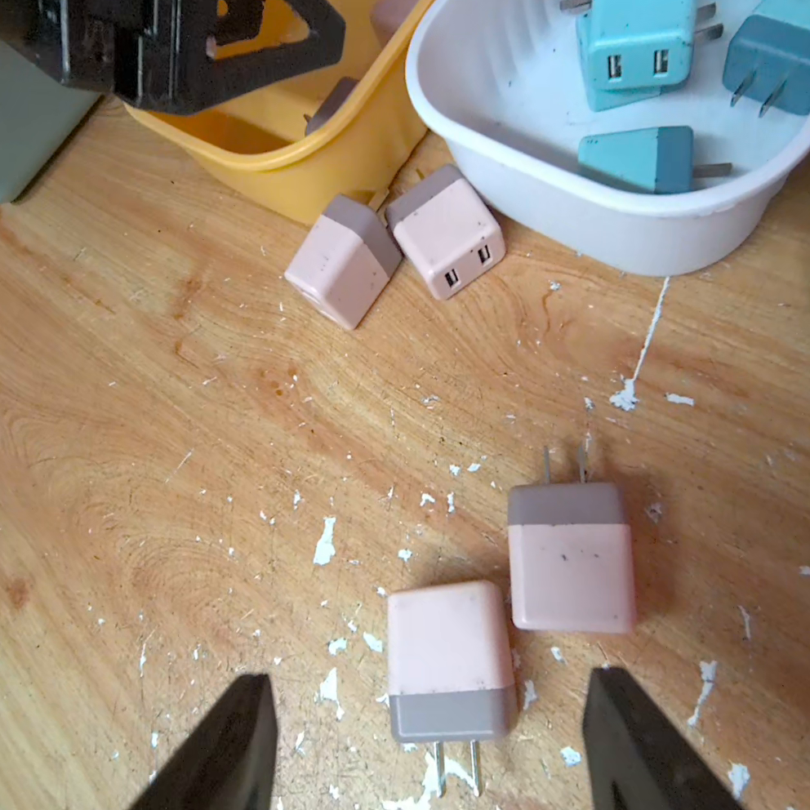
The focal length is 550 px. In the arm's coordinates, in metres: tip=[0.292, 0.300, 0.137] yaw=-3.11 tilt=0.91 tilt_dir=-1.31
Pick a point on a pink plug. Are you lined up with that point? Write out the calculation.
Pink plug: pixel (451, 660)
Spot straight below the gripper: (528, 672)
Error right in the picture ≈ -0.022 m
Error up in the picture ≈ 0.005 m
Picture right, in the arm's axes = (cos(yaw), sin(yaw)) = (cos(-3.11), sin(-3.11)) = (-1.000, -0.032)
Picture up, in the arm's axes = (-sin(yaw), cos(yaw)) = (0.032, -1.000)
Move = error right · picture right + error up · picture up = -0.022 · (-1.000, -0.032) + 0.005 · (0.032, -1.000) = (0.022, -0.004) m
New position = tip + move = (0.292, 0.300) + (0.022, -0.004) = (0.314, 0.296) m
Length of the move = √(0.022² + (-0.004)²) = 0.022 m
Lined up (within 0.02 m)? 0.022 ≥ 0.02, so no
